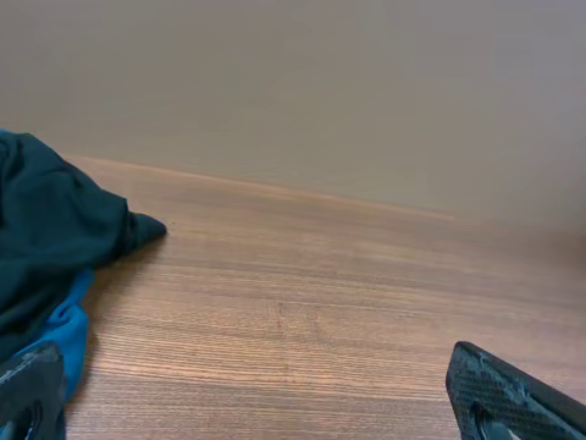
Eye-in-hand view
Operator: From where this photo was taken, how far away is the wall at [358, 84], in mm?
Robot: Looks like 574 mm.
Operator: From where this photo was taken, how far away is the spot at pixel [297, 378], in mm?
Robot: Looks like 316 mm.
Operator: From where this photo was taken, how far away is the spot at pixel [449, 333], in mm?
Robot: Looks like 418 mm.
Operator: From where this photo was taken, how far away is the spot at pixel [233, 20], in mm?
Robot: Looks like 507 mm.
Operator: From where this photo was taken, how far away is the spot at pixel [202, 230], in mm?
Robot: Looks like 470 mm.
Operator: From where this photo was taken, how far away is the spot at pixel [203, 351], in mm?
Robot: Looks like 315 mm.
